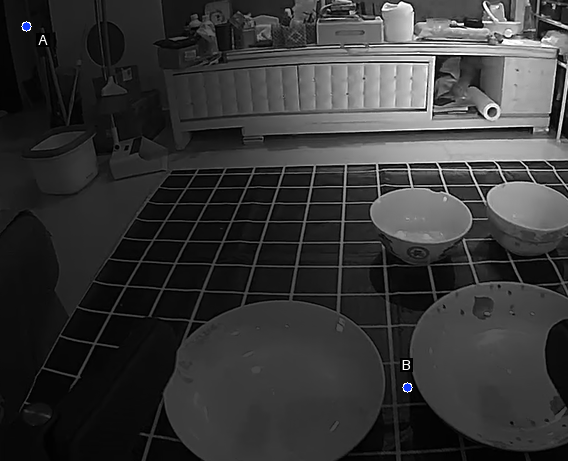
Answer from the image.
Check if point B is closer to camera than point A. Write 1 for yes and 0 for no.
1
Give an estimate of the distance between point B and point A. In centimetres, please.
376.1
